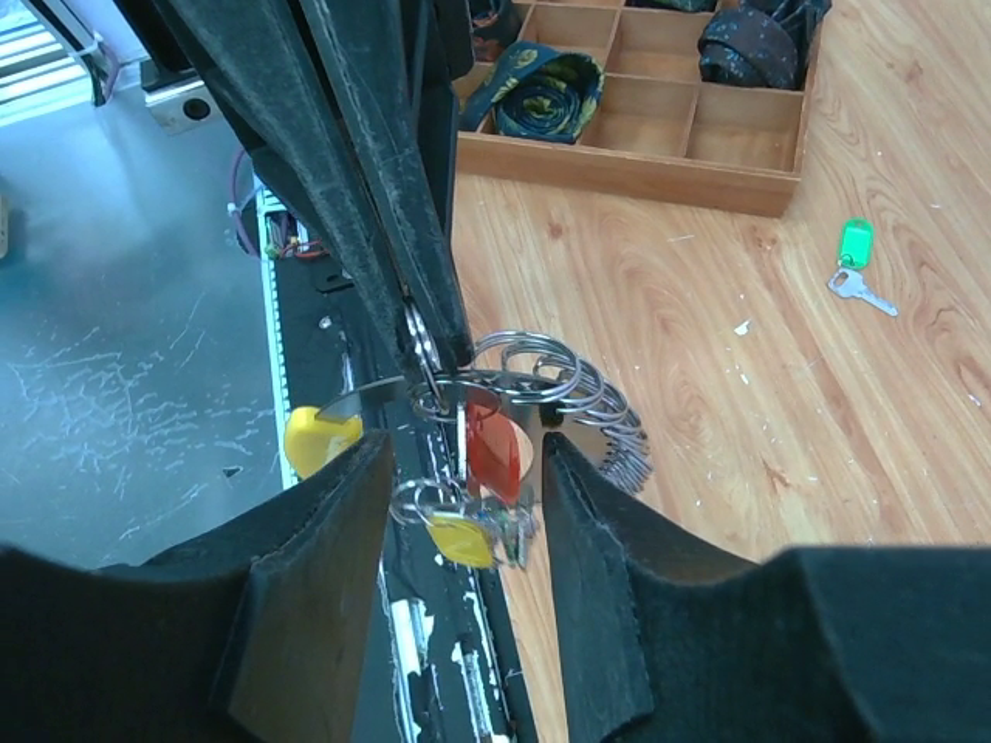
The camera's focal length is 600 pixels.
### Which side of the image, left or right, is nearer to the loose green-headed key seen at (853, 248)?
right

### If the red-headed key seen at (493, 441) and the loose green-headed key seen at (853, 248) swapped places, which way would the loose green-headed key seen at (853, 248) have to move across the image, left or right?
left

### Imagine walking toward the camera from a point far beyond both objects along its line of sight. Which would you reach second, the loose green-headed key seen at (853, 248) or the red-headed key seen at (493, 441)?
the red-headed key

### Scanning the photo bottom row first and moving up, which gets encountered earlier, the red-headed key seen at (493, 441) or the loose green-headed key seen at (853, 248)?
the red-headed key

